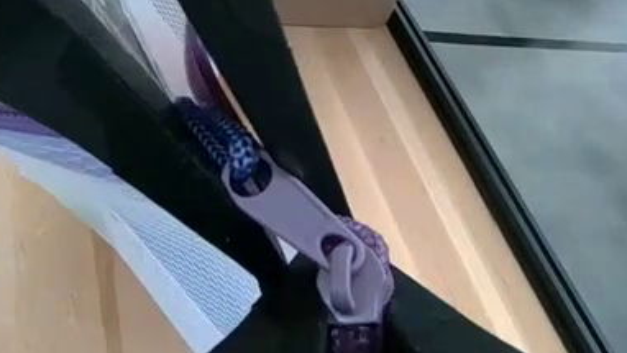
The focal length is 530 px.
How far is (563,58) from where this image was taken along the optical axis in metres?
2.614

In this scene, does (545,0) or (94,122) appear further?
(545,0)

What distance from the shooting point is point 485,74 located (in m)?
2.300

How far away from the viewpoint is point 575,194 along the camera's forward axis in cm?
203.2

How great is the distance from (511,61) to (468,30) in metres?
0.239

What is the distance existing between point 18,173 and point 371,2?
34.9 centimetres

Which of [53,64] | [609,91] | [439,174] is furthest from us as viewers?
[609,91]

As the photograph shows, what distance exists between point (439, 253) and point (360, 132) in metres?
0.121

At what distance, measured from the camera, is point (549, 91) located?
2401 millimetres

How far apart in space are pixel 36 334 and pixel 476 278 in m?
0.304

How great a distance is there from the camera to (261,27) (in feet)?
0.257

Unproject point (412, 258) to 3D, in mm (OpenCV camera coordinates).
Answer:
(73, 61, 399)

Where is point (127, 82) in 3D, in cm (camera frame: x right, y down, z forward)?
(-2.8, -1.4, 7.7)

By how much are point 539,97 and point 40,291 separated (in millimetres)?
2368

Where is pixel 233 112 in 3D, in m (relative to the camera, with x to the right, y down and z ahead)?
(-0.013, -0.011, 0.088)

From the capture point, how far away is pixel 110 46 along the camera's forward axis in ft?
0.258

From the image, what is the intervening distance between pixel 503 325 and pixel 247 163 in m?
0.359

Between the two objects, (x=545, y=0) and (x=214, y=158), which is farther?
(x=545, y=0)

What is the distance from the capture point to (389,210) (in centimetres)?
41.8

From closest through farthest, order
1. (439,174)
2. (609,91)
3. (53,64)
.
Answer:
1. (53,64)
2. (439,174)
3. (609,91)

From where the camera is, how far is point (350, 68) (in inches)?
19.80

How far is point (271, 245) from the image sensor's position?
0.314 ft

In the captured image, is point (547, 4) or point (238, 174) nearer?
point (238, 174)
